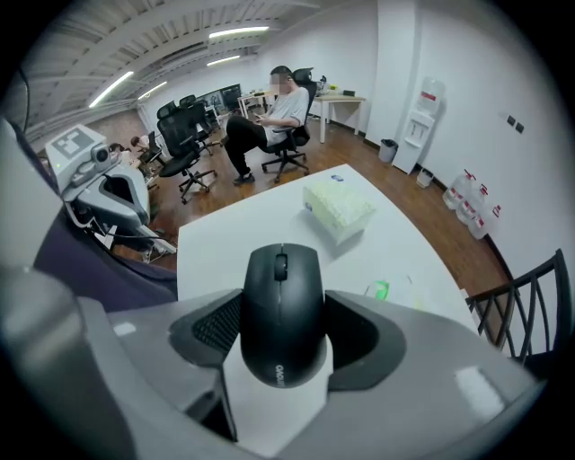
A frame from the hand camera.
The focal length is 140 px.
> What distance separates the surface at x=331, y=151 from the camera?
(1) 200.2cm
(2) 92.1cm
1
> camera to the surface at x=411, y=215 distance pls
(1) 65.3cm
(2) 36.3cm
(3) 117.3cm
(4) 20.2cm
3
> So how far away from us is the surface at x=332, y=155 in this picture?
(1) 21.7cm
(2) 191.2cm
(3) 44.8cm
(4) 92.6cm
2
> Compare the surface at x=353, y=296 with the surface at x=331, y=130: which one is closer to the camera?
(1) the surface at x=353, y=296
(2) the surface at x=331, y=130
1
